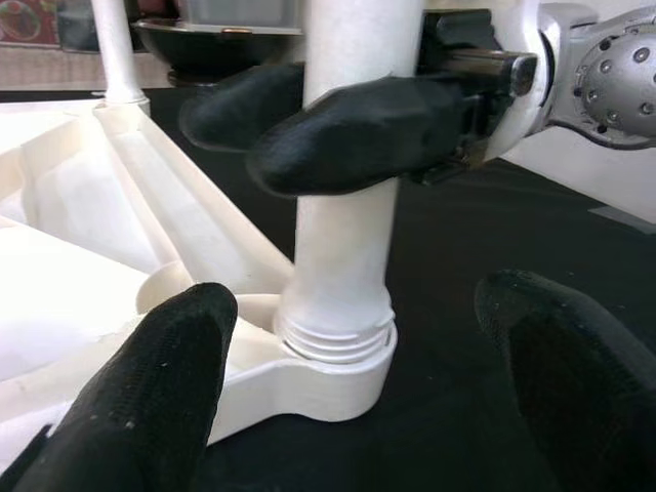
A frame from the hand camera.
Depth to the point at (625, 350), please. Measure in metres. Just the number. 0.064
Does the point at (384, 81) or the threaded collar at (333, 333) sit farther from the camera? threaded collar at (333, 333)
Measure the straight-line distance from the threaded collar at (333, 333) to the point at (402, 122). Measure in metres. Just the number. 0.103
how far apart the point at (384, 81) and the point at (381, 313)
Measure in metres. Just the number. 0.110
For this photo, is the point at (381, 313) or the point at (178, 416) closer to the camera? point at (178, 416)
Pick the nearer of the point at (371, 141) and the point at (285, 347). point at (371, 141)
